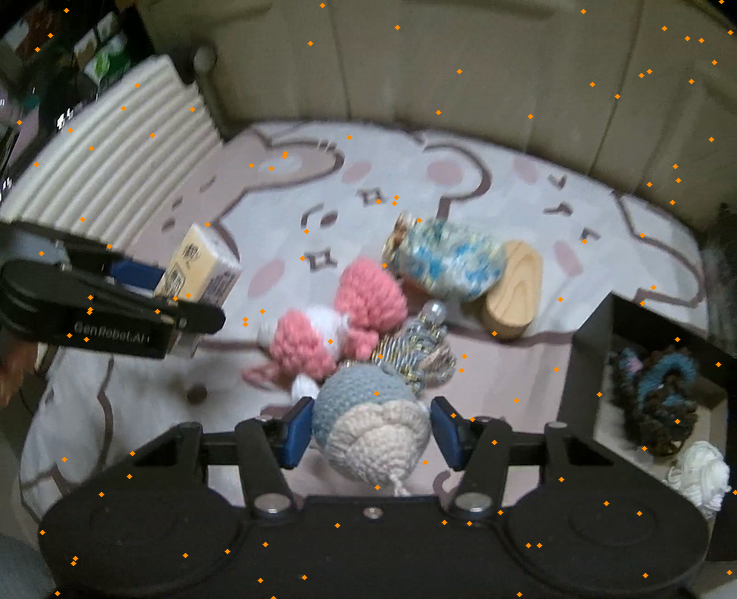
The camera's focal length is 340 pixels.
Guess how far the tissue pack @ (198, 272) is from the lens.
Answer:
about 7.2 inches
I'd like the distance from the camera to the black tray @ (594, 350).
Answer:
about 7.9 inches
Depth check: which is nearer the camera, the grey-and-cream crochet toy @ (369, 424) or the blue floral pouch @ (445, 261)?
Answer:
the grey-and-cream crochet toy
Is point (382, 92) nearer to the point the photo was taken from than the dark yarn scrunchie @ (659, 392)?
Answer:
no
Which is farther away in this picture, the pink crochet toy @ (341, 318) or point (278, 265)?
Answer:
point (278, 265)
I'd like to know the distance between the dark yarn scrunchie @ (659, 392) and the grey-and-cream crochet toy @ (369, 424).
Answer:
about 9.1 inches
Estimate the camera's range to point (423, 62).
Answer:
about 12.7 inches
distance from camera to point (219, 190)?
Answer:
about 16.0 inches
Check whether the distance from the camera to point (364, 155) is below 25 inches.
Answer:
yes
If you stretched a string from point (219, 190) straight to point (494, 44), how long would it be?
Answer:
about 15.3 inches
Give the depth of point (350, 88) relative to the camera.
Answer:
about 15.4 inches
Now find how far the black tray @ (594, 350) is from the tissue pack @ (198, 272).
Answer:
about 10.3 inches
